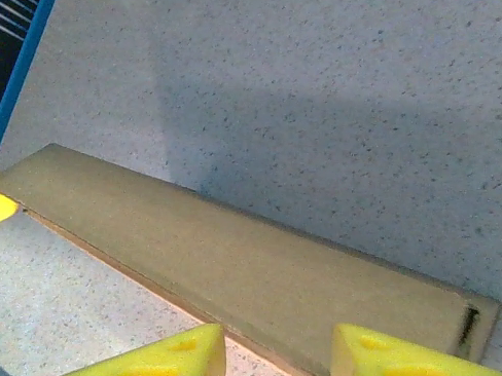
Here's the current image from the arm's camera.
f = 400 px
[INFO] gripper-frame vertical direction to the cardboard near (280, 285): down
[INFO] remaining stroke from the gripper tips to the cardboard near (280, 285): 0.050 m
